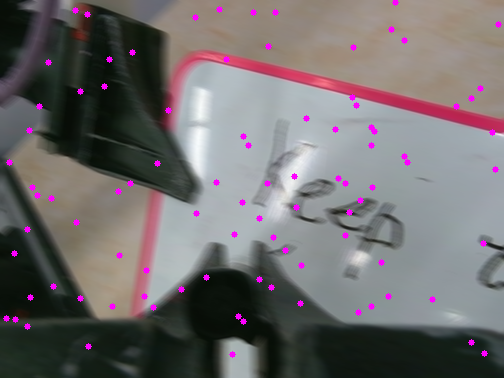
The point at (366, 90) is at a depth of 181 millimeters.
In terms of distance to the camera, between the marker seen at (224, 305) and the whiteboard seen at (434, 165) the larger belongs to the whiteboard.
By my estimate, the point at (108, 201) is 466 millimeters from the camera.
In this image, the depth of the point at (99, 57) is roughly 221 millimeters.
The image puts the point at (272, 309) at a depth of 83 millimeters.
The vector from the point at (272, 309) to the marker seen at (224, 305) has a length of 14 millimeters.
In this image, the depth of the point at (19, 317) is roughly 408 millimeters.
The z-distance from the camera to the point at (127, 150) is 246 millimeters.
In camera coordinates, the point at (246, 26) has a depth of 538 millimeters.
